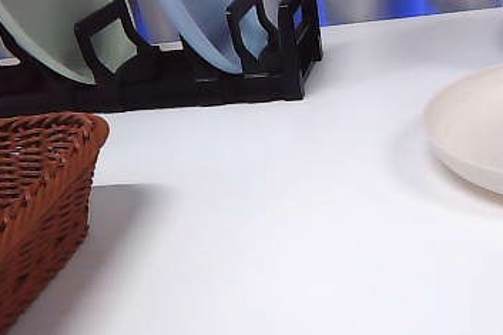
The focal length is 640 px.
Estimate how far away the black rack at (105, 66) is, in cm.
61.5
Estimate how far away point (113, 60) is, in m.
0.650
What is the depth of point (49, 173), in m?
0.341
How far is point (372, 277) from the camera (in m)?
0.335
